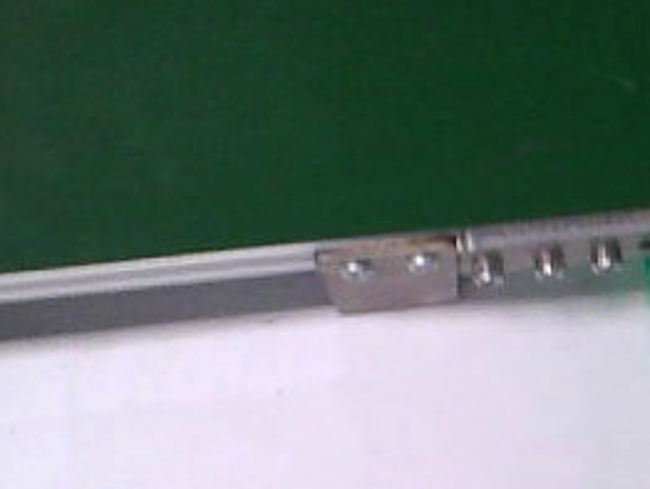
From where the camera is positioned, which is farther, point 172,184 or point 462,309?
point 462,309

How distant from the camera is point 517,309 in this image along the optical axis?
34.2 centimetres

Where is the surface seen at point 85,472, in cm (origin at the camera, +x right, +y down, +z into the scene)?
(-6.3, 6.1, 34.1)

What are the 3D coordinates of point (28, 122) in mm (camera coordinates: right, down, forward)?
(-67, -28, 292)

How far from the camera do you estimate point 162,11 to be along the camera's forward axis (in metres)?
0.296

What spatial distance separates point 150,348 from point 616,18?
0.157 meters

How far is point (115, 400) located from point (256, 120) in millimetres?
100

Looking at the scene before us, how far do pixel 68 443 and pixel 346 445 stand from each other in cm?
7.5

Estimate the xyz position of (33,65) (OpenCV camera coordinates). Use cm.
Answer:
(-6.6, -4.1, 29.5)

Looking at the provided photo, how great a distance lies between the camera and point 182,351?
348 millimetres

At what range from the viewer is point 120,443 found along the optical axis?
34.2 cm

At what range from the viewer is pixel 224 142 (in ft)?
0.942

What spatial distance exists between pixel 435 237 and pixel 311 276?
35 mm

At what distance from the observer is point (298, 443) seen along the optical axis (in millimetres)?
338

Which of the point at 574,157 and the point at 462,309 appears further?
the point at 462,309

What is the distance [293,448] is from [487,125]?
0.110 m

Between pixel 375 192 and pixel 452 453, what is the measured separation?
9.0 cm

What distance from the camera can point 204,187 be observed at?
0.285 m

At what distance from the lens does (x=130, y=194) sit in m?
0.286

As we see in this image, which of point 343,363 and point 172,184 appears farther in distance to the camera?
point 343,363

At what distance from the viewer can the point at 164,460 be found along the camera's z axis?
1.116 feet
